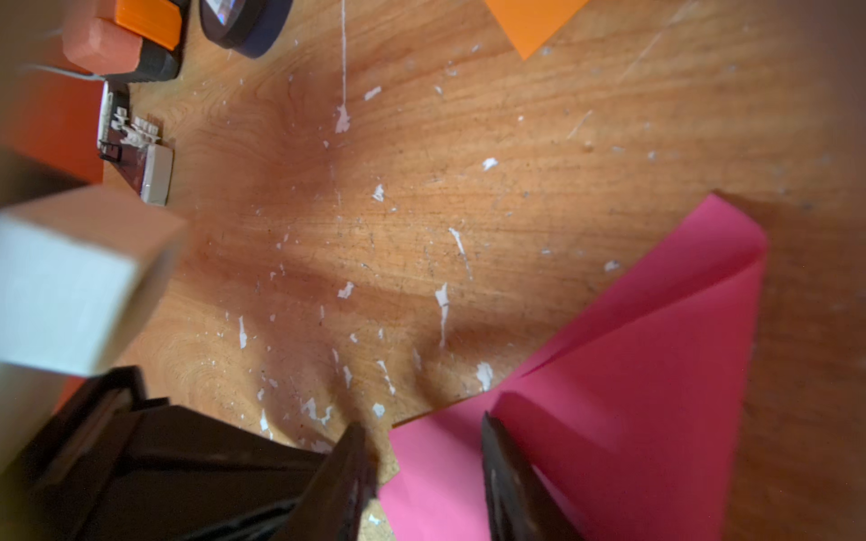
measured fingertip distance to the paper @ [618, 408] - 0.054m
